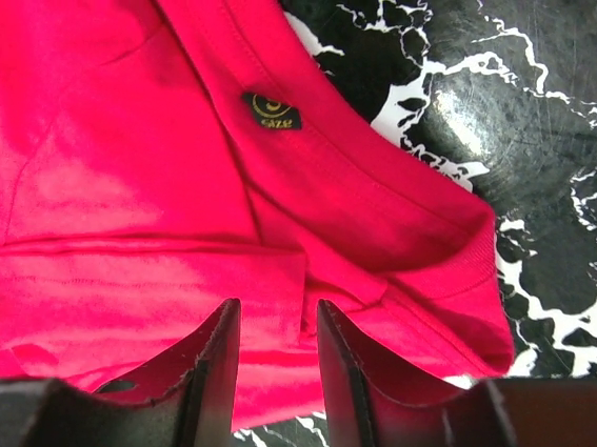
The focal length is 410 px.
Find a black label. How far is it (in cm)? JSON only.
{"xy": [274, 115], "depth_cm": 13.2}
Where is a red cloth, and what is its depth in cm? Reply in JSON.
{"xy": [120, 197], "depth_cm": 16.1}
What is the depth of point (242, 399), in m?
0.219
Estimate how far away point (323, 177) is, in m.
0.147
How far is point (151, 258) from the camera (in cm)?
16.9
